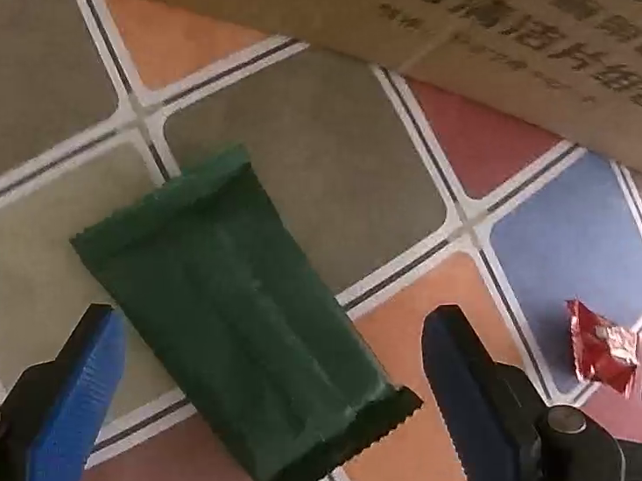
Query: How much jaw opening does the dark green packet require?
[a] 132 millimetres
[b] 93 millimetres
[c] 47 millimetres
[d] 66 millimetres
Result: c
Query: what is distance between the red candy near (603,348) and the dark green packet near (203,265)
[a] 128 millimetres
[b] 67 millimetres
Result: a
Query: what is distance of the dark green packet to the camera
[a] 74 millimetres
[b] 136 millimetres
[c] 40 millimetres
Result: b
